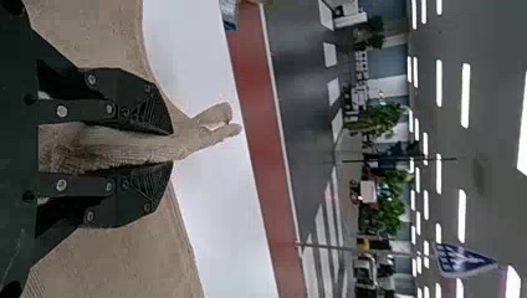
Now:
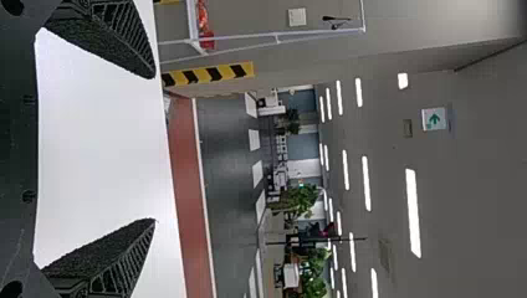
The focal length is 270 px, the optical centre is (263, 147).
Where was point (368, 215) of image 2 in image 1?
[464, 133]
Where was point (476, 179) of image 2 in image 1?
out of view
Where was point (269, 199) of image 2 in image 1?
[346, 119]
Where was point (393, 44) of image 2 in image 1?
out of view
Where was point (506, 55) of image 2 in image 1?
out of view
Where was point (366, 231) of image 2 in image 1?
[458, 152]
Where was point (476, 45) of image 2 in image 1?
out of view
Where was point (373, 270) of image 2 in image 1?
[462, 191]
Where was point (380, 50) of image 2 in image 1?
out of view
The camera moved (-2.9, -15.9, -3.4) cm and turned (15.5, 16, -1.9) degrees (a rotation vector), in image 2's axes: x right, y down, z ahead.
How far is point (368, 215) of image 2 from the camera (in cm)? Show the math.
In image 1: (464, 133)
Lens distortion: small
Corrected for the turn = (464, 133) rotated by (-15.5, -16, 1.9) degrees = (367, 209)
Shift in y = 209 - 215 = -6 px, too small to triangulate
Estimated depth ≈ 643.8 cm
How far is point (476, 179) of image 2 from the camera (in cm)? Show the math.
In image 1: out of view, so can't triangulate
Estimated depth ≈ 246.8 cm
